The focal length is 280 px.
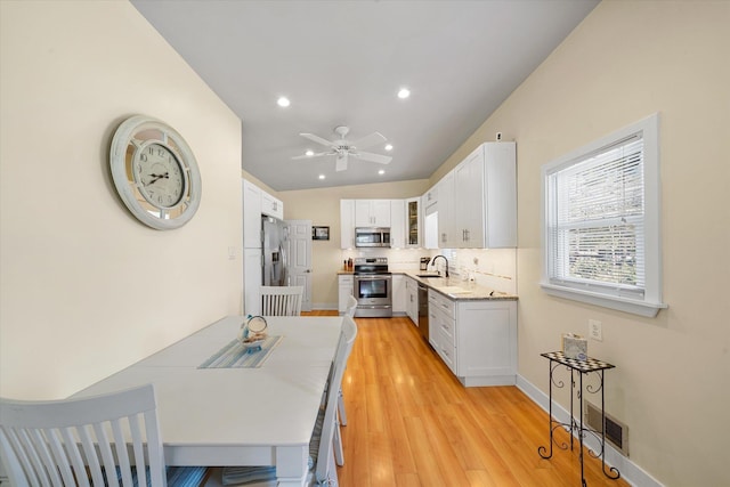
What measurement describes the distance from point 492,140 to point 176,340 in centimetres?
360

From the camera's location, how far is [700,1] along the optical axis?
4.11 ft

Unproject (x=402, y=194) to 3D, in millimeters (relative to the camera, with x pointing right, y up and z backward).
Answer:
(838, 1108, -6270)

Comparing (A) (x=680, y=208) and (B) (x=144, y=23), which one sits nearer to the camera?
(A) (x=680, y=208)

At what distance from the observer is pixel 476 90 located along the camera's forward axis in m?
2.67

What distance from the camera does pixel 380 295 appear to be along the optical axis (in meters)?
5.47

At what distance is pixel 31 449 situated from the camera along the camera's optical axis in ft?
2.47

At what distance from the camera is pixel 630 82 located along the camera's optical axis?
1.59m

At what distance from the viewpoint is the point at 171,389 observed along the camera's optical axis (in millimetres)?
1206

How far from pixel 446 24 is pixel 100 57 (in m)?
1.97

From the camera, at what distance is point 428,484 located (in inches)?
64.7

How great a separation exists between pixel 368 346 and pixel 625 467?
9.00ft

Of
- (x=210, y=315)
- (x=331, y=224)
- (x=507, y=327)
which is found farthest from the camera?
(x=331, y=224)

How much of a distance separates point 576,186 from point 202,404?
2.63m

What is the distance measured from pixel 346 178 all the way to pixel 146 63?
4146 mm

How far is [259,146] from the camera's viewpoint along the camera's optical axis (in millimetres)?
3721

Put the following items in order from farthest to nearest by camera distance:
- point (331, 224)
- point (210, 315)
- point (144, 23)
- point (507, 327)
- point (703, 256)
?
1. point (331, 224)
2. point (507, 327)
3. point (210, 315)
4. point (144, 23)
5. point (703, 256)

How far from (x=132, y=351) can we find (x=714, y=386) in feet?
9.32

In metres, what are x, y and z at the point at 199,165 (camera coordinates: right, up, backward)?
(-1.33, 0.62, -2.22)

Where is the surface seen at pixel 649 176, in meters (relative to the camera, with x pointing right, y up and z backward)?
(1.51, 0.36, -1.47)

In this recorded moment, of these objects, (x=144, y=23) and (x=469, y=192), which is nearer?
(x=144, y=23)

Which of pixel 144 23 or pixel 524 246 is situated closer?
pixel 144 23

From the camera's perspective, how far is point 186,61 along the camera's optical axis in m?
2.06
